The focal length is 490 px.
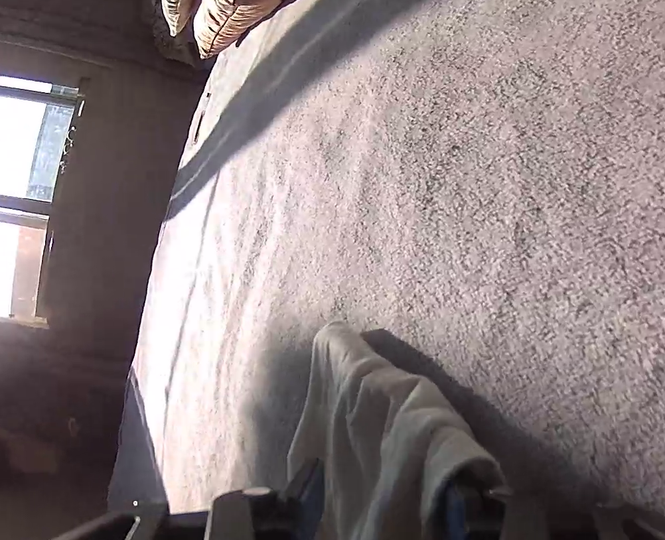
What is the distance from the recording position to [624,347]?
0.338 ft

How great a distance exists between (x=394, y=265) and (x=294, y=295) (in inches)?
4.22

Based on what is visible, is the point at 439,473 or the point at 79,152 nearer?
the point at 439,473

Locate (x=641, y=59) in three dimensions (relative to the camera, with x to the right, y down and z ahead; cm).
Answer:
(8.5, -6.5, 11.3)

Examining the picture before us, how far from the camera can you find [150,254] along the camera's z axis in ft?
7.82

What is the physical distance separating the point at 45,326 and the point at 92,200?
680 millimetres

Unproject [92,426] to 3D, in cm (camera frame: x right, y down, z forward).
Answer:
(-123.1, 73.9, 220.9)

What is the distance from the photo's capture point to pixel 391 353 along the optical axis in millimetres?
191

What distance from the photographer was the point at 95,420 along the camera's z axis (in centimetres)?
223.0

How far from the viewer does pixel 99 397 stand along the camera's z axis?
2.30 metres

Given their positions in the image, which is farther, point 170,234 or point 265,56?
point 170,234

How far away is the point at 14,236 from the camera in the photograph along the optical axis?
88.69 inches

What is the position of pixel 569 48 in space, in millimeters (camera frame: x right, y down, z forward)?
(75, -77, 140)

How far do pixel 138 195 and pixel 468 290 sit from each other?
238.3 cm

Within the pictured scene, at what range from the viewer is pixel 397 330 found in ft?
0.64

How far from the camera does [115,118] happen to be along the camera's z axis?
2.15m

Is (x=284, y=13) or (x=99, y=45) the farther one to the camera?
(x=99, y=45)

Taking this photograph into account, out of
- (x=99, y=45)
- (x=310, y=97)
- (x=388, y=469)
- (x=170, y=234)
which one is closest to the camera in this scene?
(x=388, y=469)

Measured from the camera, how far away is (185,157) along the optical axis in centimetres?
127.5

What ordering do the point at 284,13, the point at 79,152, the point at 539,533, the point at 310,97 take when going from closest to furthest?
the point at 539,533, the point at 310,97, the point at 284,13, the point at 79,152

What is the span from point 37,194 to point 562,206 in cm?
269.3

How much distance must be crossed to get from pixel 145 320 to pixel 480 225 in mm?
1275

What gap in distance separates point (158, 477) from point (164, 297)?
0.37 meters
